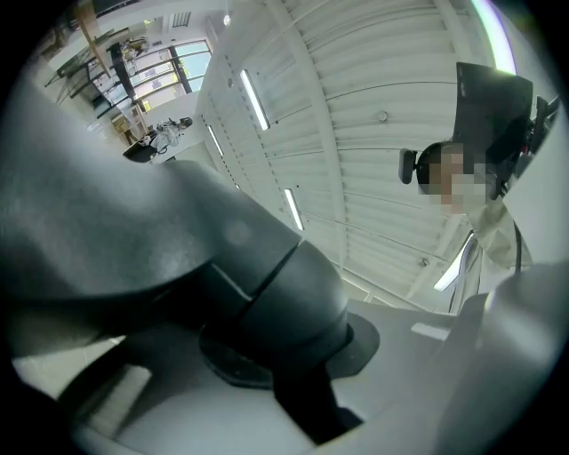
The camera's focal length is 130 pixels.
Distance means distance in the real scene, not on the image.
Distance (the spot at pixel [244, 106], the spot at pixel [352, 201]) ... 3.14 metres
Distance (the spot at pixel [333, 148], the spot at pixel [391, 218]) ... 1.36 metres
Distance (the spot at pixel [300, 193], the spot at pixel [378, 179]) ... 1.77 metres
